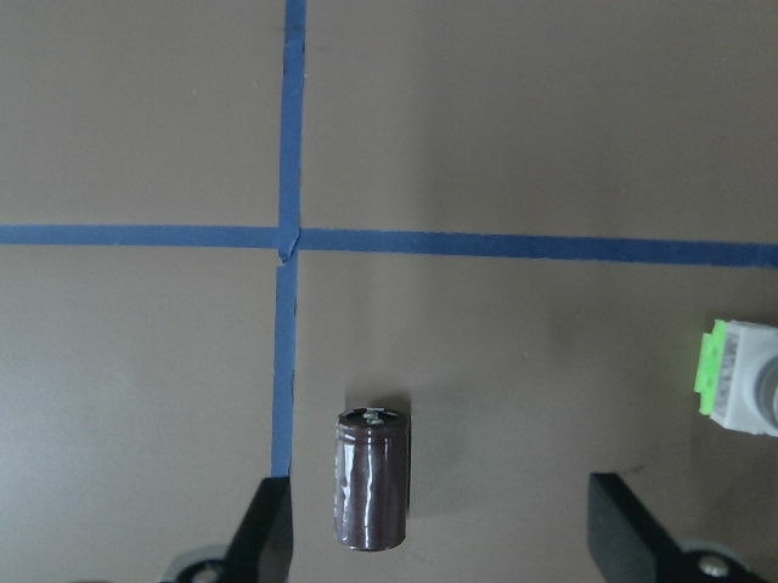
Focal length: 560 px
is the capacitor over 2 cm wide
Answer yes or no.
yes

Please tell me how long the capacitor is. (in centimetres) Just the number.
6

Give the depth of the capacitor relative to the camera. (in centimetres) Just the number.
22

